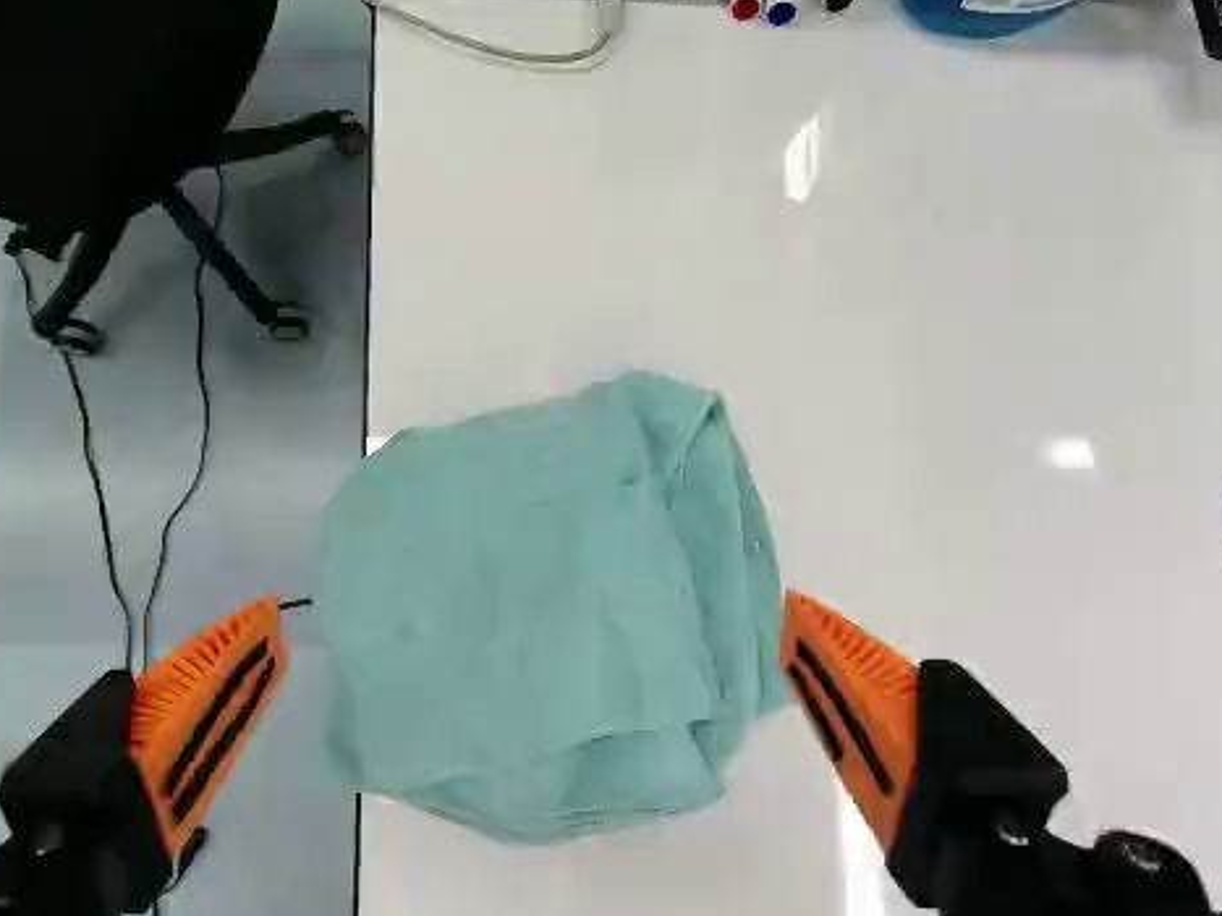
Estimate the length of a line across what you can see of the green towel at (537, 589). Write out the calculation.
Physical span ≈ 20.6 cm
Opposite edges: (497, 413), (594, 831)
Span in pixels = √((594 - 497)² + (831 - 413)²) = 429 px
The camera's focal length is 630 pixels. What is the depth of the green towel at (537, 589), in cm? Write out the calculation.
Distance = focal length × physical span / span in pixels = 630 × 20.6 / 429 = 30.3 cm
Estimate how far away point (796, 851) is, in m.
0.30
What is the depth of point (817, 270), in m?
0.35
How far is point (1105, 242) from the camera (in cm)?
35.4
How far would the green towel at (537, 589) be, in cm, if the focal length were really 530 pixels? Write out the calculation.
Distance = focal length × physical span / span in pixels = 530 × 20.6 / 429 = 25.4 cm
